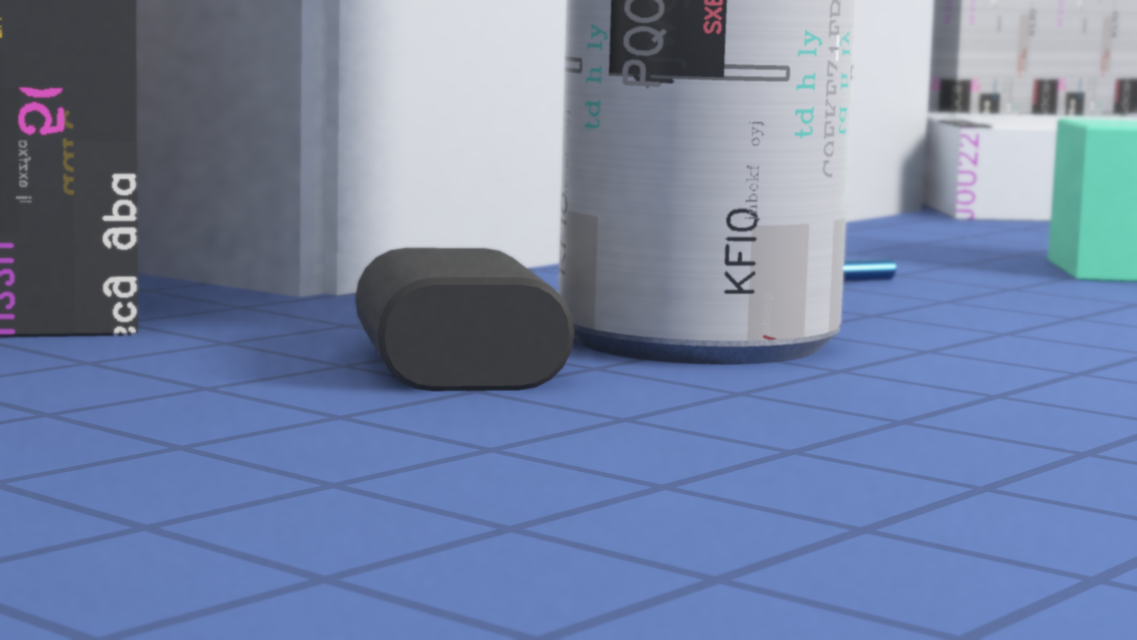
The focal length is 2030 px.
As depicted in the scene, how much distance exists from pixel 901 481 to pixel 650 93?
0.103m

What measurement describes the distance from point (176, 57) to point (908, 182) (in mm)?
277

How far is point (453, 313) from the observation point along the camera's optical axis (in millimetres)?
327

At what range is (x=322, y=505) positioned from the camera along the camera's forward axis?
25.4 centimetres

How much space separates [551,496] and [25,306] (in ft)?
0.476

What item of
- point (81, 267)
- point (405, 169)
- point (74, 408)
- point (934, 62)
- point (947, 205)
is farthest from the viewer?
point (934, 62)

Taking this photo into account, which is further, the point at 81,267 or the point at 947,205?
the point at 947,205

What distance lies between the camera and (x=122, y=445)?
284 mm

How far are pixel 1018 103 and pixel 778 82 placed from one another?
39.9 cm

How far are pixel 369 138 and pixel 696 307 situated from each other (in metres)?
0.109

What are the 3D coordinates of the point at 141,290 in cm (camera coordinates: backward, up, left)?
(-43.1, 0.6, 9.0)

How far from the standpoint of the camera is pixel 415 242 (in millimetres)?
451

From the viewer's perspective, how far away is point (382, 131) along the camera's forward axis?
43.8cm

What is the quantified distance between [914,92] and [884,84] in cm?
2.0

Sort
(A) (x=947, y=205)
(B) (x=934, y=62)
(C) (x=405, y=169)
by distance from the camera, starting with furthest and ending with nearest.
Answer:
(B) (x=934, y=62) → (A) (x=947, y=205) → (C) (x=405, y=169)

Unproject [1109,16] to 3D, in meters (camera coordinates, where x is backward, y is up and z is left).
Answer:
(-0.760, 0.113, -0.202)

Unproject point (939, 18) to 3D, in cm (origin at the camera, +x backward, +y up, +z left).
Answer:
(-70.7, 10.5, -12.9)

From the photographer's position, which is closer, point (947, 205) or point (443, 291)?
point (443, 291)

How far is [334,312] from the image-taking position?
1.342 ft

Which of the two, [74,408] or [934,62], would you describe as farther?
[934,62]

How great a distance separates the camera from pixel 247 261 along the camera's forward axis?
0.436m

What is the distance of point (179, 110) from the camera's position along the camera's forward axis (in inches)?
17.46

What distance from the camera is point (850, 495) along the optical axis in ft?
0.877
